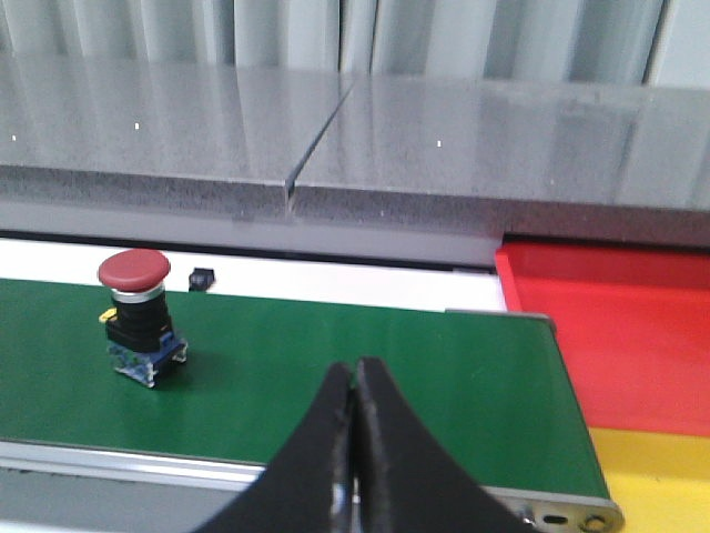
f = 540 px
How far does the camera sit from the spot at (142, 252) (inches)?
around 12.3 in
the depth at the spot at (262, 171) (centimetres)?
around 57.7 cm
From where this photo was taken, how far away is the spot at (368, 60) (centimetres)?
around 111.9 cm
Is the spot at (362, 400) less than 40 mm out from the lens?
no
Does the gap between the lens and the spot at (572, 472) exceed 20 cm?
yes
